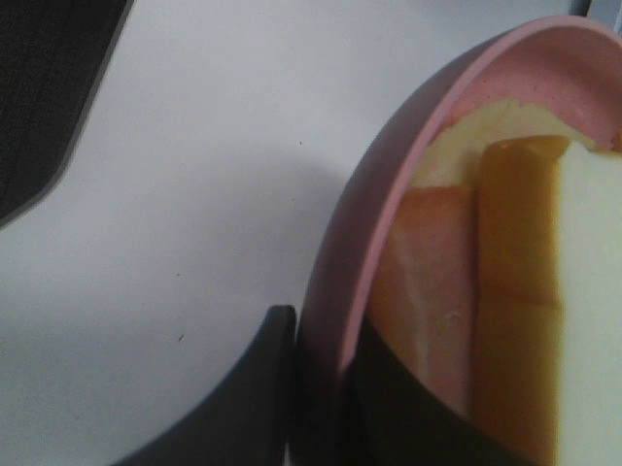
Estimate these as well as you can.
How much distance separates the camera from point (254,231)? Roughly is fine. Write numbers in words. Answer: thirty centimetres
How much distance separates the camera from point (116,249)? Roughly is fine. Write numbers in words. Answer: twenty-five centimetres
How much distance separates the camera from point (252,194)? Roughly is fine. Write numbers in words. Answer: twenty-nine centimetres
